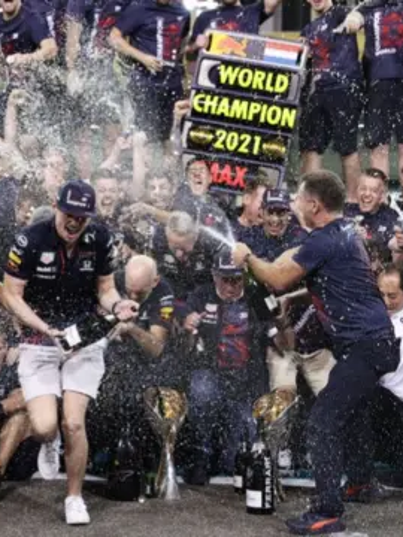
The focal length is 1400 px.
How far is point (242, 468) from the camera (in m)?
8.73
